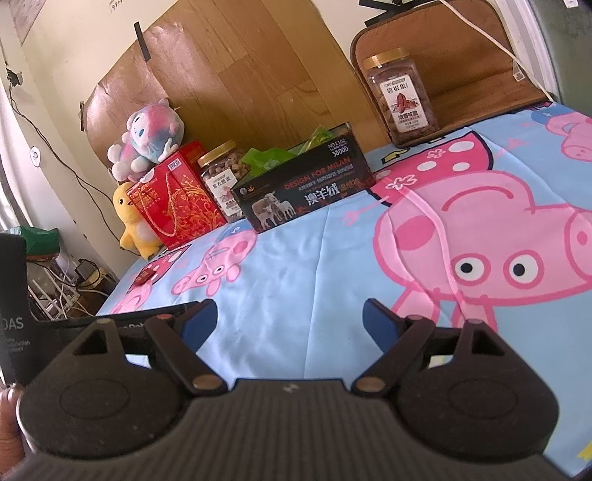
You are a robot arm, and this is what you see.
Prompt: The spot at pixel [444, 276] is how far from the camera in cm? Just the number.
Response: 18.6

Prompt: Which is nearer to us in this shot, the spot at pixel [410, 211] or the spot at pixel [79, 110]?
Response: spot at pixel [410, 211]

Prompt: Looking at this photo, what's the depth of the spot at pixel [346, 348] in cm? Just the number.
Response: 18.6

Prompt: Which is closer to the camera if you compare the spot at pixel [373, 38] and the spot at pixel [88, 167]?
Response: spot at pixel [373, 38]

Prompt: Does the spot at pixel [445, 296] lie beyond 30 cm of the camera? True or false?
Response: false

